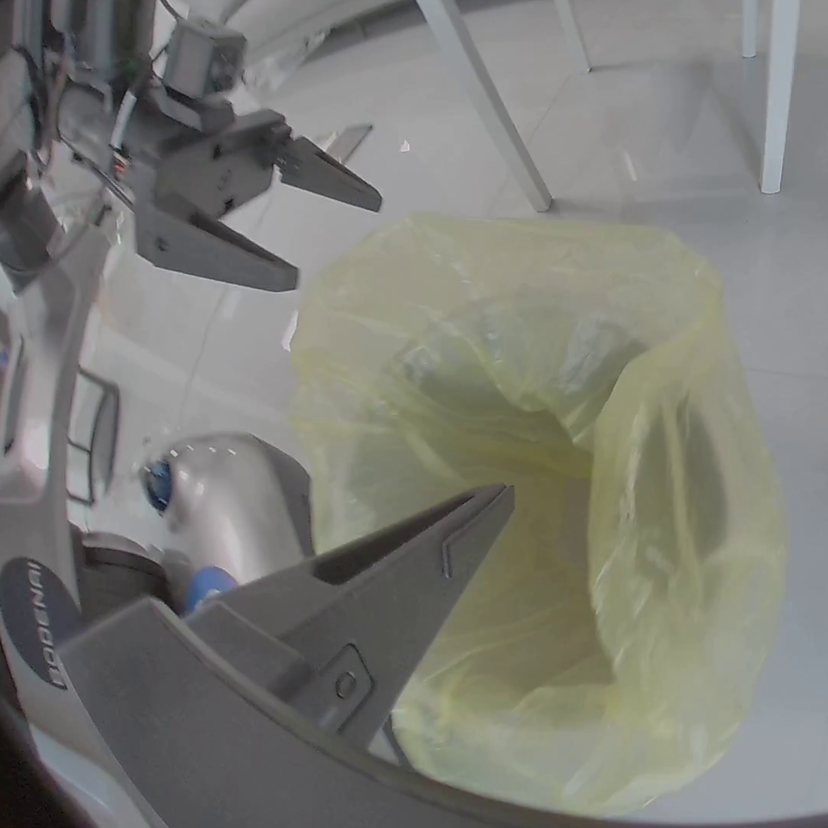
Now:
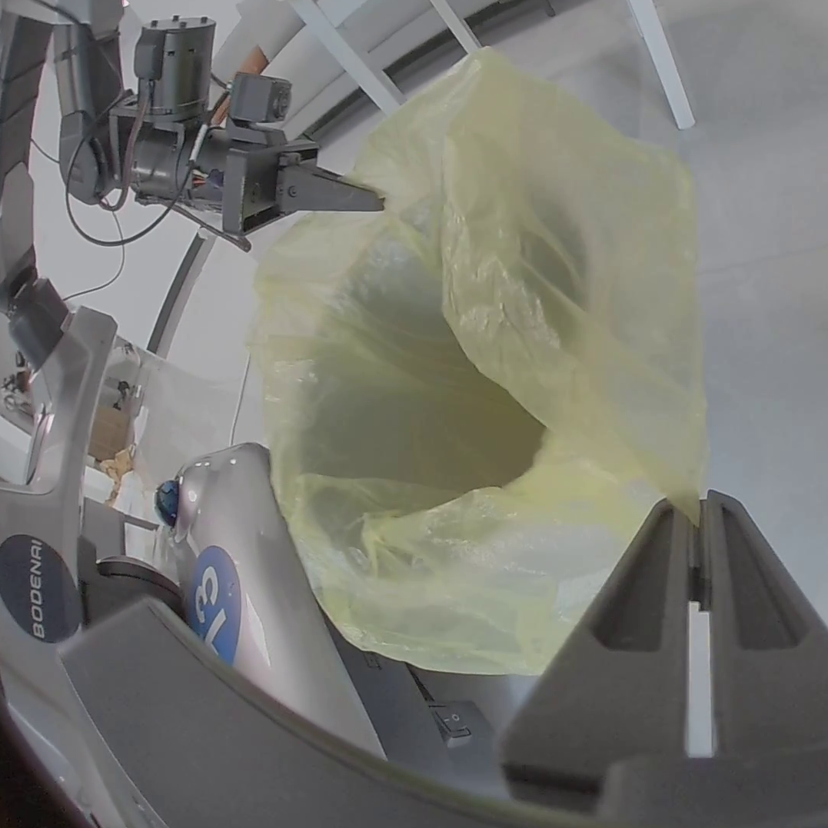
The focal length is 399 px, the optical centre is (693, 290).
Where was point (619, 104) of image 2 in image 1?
[703, 130]
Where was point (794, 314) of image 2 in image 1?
[824, 443]
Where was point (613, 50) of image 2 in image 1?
[708, 58]
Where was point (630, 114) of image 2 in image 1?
[712, 148]
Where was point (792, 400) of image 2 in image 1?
[799, 523]
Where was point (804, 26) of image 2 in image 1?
out of view
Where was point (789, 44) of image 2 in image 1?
out of view
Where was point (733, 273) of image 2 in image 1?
[779, 380]
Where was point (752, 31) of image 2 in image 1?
out of view
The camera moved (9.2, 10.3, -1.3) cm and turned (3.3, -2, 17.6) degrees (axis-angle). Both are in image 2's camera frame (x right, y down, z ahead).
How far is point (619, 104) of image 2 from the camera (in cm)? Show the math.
Match in image 1: (703, 130)
Lens distortion: too large to triangulate
Depth ≈ 64.7 cm
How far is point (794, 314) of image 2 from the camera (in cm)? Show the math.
Match in image 1: (824, 443)
Lens distortion: too large to triangulate
Depth ≈ 37.8 cm
